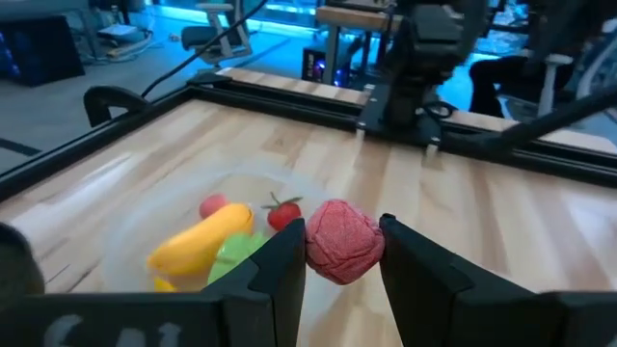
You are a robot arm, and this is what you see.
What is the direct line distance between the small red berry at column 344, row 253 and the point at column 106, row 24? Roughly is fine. roughly 435 cm
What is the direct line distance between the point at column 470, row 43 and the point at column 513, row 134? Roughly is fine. roughly 15 cm
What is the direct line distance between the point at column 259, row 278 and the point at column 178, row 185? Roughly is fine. roughly 33 cm
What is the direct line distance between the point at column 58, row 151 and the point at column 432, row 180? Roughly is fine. roughly 46 cm
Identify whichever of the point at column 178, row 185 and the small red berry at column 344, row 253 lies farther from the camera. The point at column 178, row 185 sits farther back.
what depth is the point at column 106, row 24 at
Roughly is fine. I'd estimate 340 cm.
